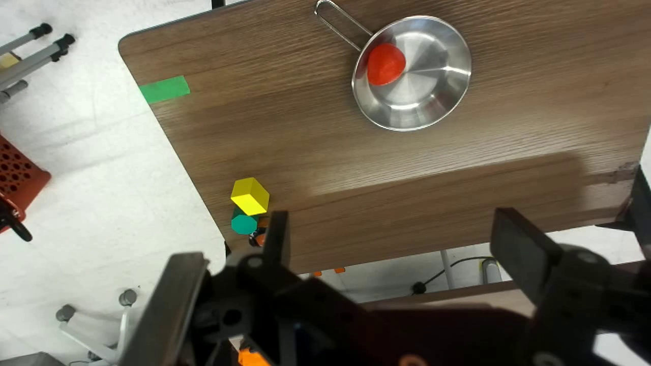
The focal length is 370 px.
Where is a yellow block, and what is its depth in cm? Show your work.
Location: (249, 196)
Edge pixels: (235, 181), (265, 212)
Span in the image = √((265 - 235)² + (212 - 181)²) = 43 px
Actual span ≈ 6.3 cm
Depth = focal length × actual span / span in the image = 370 × 6.3 / 43 = 54.2 cm
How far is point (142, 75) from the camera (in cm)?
44.4
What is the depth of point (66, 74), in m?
1.086
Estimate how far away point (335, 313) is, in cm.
8.5
